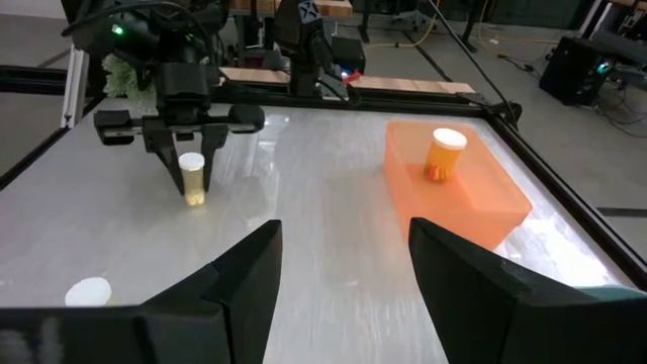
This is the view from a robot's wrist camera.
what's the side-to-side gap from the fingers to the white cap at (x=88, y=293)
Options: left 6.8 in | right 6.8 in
left 6.8 in
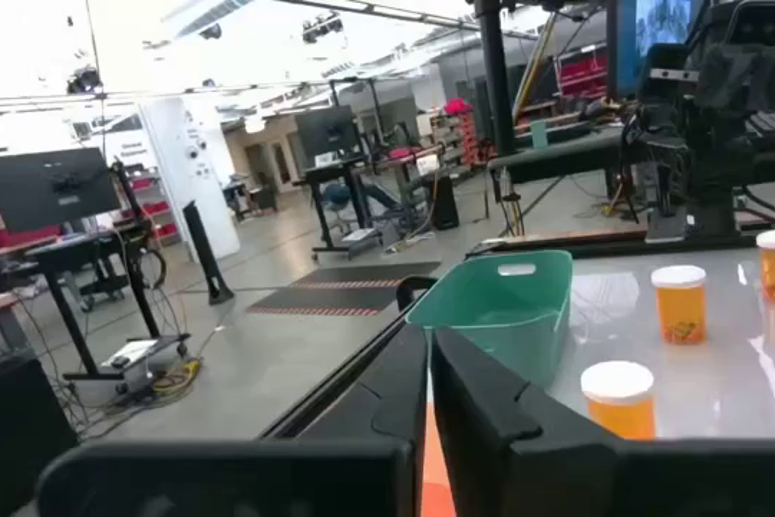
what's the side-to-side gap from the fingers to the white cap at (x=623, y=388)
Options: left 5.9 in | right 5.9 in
right 5.9 in
